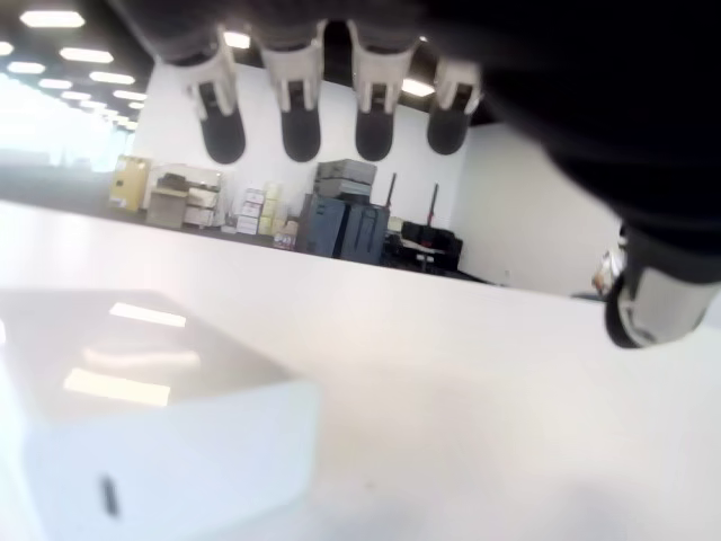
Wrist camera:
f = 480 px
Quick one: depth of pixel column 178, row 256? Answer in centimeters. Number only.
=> 35.3
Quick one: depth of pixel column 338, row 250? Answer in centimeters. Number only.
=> 497.2
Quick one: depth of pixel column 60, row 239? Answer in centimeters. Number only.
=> 31.0
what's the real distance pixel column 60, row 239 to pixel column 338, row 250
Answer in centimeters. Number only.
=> 466.6
